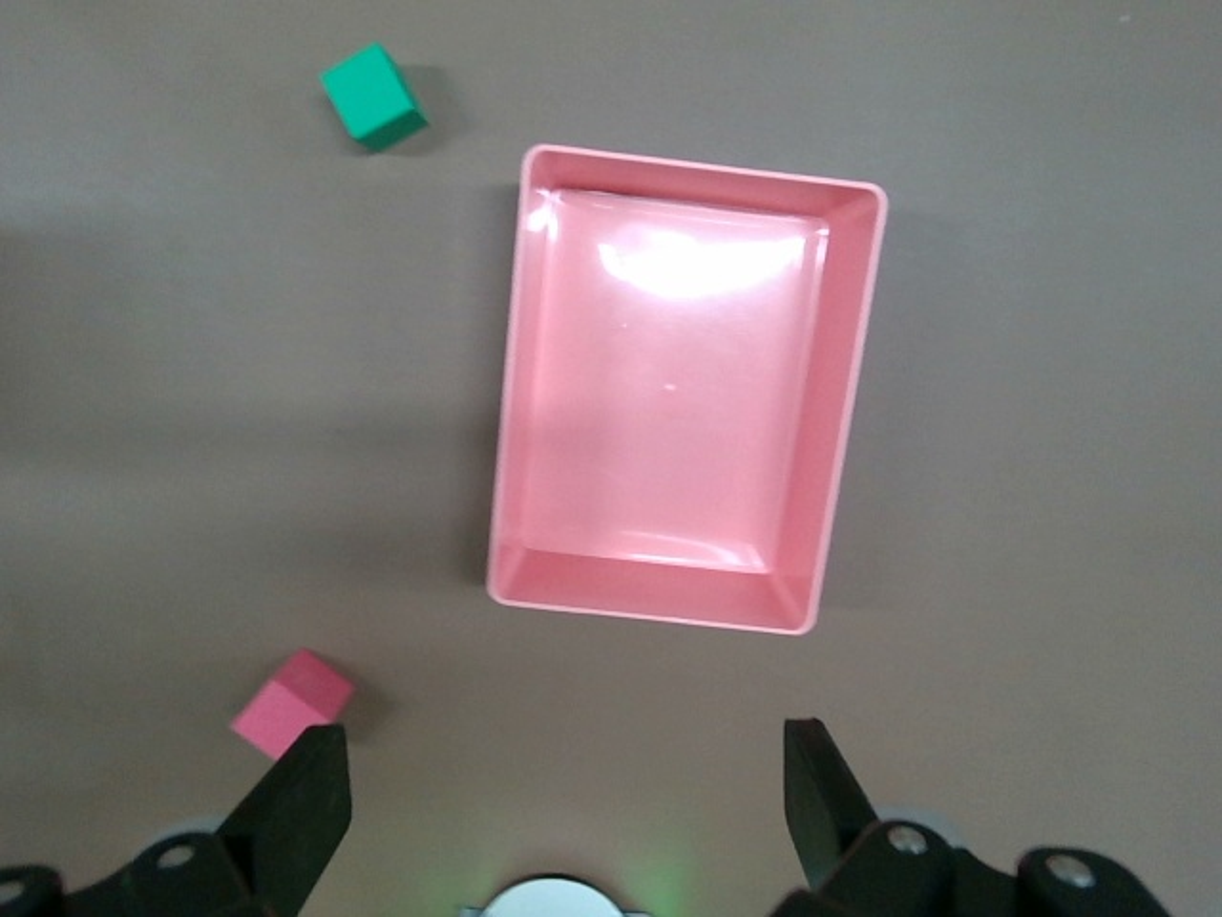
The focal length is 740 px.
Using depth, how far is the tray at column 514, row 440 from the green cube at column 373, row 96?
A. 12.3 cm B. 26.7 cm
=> B. 26.7 cm
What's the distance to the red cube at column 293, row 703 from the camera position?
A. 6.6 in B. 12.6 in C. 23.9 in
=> C. 23.9 in
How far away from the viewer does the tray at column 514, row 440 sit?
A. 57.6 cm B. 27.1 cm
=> A. 57.6 cm
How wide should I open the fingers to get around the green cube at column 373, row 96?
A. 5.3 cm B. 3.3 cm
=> A. 5.3 cm
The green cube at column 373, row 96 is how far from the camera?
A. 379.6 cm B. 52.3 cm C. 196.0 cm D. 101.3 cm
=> B. 52.3 cm
